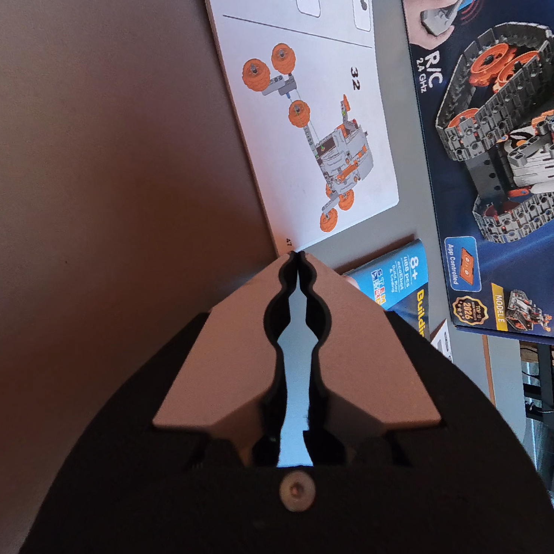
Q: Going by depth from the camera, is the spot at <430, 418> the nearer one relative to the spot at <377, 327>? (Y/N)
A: Y
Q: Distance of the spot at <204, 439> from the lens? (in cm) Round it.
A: That's 6 cm.
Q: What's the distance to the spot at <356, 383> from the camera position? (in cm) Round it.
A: It's roughly 7 cm from the lens.
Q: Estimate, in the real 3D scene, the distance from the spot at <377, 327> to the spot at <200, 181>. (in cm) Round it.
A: approx 9 cm
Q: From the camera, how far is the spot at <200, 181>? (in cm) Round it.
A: Around 12 cm.
